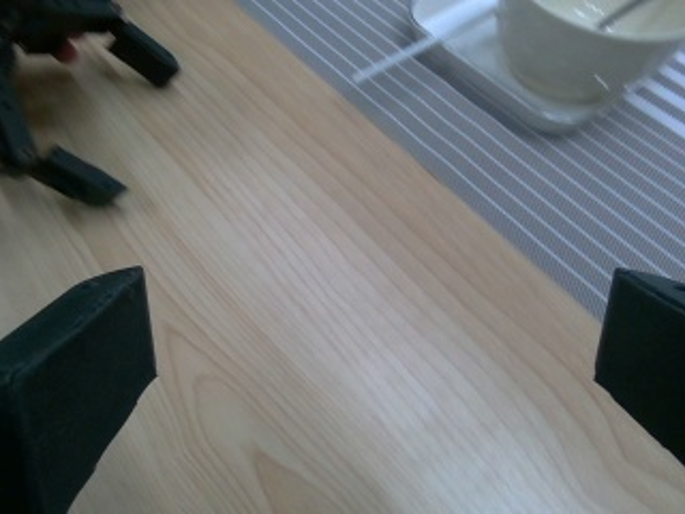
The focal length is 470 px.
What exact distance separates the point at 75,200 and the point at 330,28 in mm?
213

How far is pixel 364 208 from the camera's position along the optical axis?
0.259 m

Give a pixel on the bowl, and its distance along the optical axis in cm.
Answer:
(585, 41), 24.7 cm

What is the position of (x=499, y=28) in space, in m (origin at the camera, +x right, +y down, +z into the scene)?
(0.102, -0.148, 0.302)

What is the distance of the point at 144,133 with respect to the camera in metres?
0.278

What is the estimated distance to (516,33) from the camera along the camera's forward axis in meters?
0.276

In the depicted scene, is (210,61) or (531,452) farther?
(210,61)

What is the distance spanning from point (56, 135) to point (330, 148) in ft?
0.540

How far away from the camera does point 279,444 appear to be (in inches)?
7.71

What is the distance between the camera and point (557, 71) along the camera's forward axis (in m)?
0.273

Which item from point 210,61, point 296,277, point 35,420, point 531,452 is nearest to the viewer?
point 35,420

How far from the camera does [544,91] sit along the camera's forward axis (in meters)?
0.296

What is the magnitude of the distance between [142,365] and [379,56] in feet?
0.969

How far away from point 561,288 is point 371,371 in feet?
0.361

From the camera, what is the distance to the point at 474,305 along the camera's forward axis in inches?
9.23

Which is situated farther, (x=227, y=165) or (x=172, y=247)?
(x=227, y=165)

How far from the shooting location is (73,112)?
28.3 cm

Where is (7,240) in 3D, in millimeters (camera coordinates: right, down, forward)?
(-174, -8, 236)
